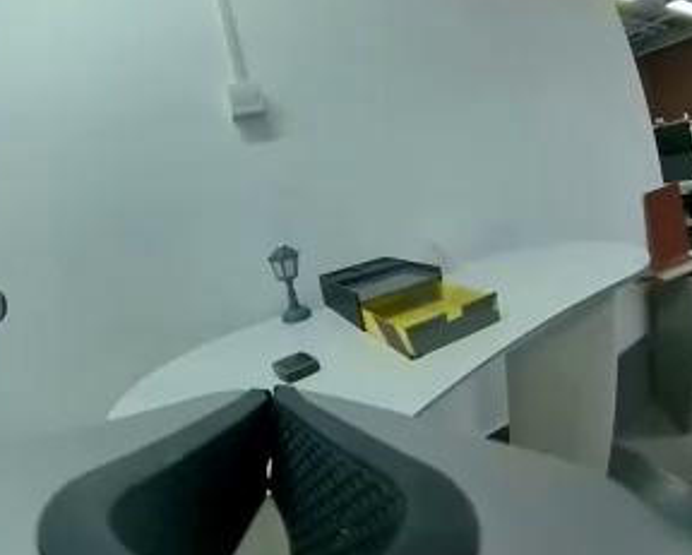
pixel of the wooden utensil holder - No wooden utensil holder visible.
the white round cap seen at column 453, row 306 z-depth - Can't see any white round cap.
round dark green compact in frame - No.
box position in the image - column 380, row 284
